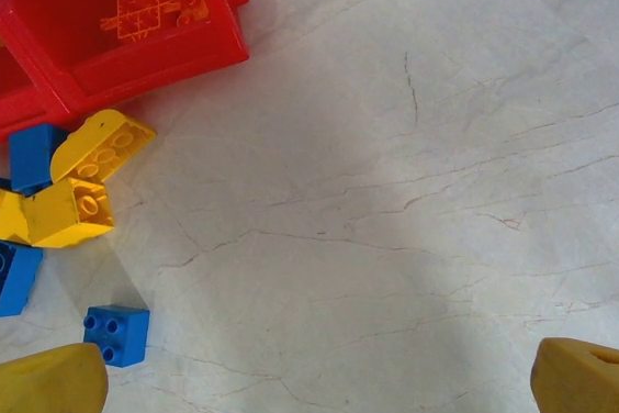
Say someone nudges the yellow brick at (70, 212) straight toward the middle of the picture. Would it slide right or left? Right
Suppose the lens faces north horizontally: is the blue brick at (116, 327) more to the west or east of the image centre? West
